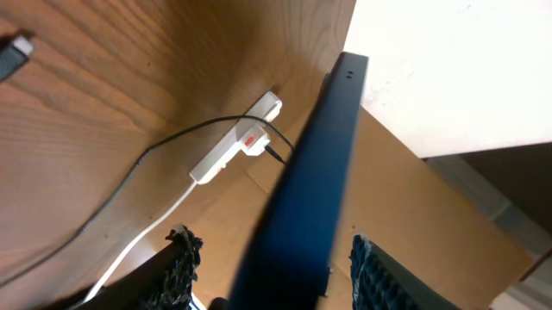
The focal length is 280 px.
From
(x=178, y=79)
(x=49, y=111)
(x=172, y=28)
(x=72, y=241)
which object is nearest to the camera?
(x=49, y=111)

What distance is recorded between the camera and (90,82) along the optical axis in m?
0.188

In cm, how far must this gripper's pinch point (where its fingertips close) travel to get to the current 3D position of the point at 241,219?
86.6

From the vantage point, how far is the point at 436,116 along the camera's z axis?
0.588 meters

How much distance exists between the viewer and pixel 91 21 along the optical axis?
0.515ft

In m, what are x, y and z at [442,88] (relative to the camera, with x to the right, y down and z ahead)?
(0.290, -0.119, 0.492)

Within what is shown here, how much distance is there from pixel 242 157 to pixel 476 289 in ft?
2.445

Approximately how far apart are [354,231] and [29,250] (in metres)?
0.760

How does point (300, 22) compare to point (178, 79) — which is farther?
point (300, 22)

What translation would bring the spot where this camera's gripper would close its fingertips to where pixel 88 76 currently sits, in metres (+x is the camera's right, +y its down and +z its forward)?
(-0.124, -0.086, 0.087)

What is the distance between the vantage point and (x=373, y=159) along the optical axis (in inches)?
33.89

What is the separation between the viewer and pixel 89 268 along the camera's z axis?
46.9cm

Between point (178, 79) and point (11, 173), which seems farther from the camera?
point (178, 79)

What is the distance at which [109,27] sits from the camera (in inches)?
6.62

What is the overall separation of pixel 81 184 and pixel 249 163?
23.36 inches

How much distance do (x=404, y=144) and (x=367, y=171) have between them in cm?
13.7

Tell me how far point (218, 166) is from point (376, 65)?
1.307ft

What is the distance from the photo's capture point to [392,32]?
46.6cm

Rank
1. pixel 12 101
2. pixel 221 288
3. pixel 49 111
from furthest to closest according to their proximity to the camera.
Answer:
pixel 221 288 → pixel 49 111 → pixel 12 101

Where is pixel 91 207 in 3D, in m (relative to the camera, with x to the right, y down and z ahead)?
(-0.215, 0.061, 0.321)

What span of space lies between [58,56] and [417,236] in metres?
0.896

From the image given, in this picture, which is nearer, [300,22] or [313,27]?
[300,22]

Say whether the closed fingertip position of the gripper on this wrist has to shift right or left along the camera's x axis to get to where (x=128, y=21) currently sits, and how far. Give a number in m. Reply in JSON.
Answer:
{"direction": "left", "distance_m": 0.094}

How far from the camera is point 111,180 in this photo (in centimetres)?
30.8

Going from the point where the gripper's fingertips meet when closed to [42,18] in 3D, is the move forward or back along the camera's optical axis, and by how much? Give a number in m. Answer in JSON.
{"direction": "forward", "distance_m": 0.042}

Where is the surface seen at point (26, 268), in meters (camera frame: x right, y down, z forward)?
(-0.281, 0.126, 0.310)

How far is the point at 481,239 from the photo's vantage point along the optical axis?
780 millimetres
